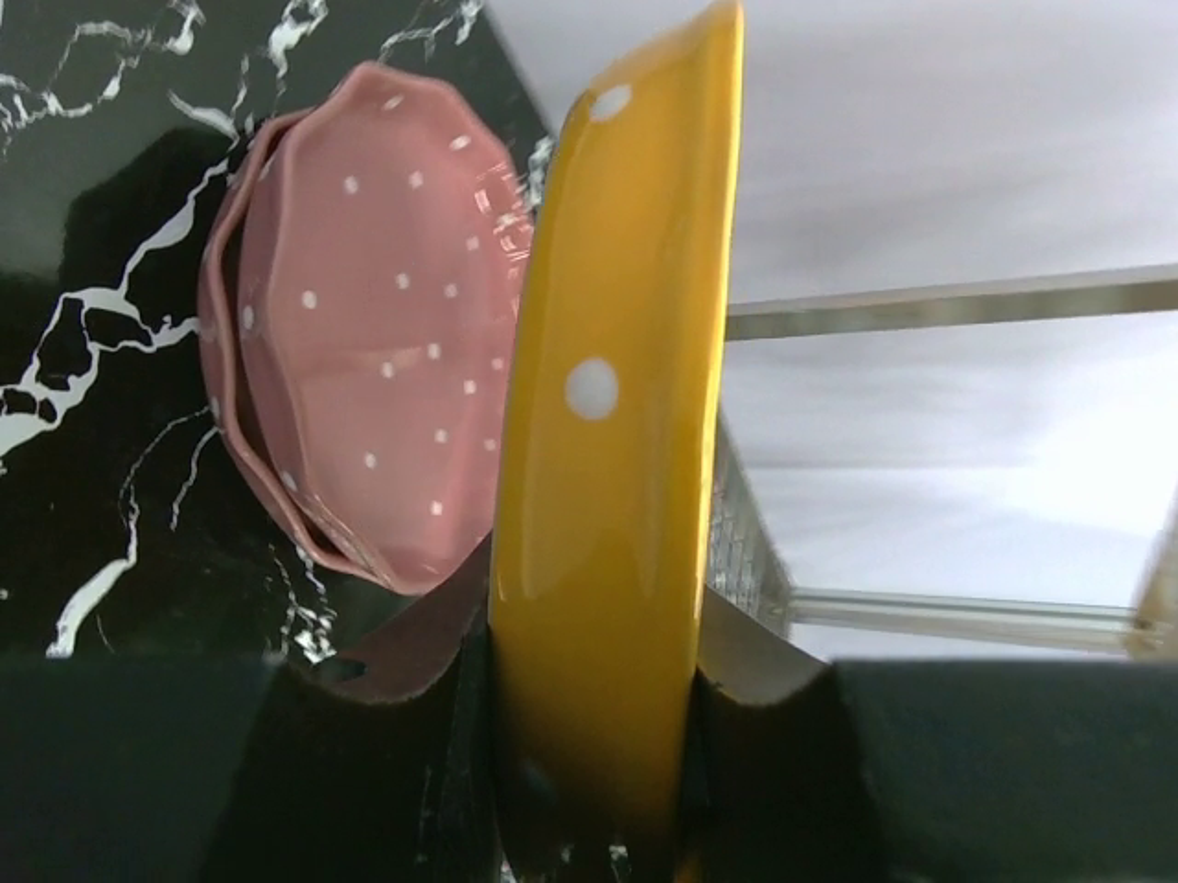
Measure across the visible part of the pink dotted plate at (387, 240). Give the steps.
Actual size ~ 16.9 cm
Edges: (343, 553), (409, 76)
Size in pixels = sqrt((409 - 343)**2 + (553 - 76)**2) = 482 px
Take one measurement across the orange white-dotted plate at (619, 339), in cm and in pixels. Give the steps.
Actual size ~ 1.9 cm
Edges: (508, 406), (715, 423)
Size in pixels = sqrt((715 - 508)**2 + (423 - 406)**2) = 208 px
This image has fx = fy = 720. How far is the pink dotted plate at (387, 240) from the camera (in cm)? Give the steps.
Distance from the camera = focal length * actual size / size in pixels = 720 * 16.9 / 482 = 25.2 cm
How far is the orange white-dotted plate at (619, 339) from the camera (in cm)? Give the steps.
Distance from the camera = focal length * actual size / size in pixels = 720 * 1.9 / 208 = 6.6 cm
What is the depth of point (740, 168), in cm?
43.4
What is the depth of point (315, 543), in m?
0.240
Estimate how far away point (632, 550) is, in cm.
6.4
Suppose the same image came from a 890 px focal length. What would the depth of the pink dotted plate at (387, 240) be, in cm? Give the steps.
Distance from the camera = focal length * actual size / size in pixels = 890 * 16.9 / 482 = 31.2 cm
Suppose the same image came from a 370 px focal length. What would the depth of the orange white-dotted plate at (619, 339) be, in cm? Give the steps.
Distance from the camera = focal length * actual size / size in pixels = 370 * 1.9 / 208 = 3.4 cm
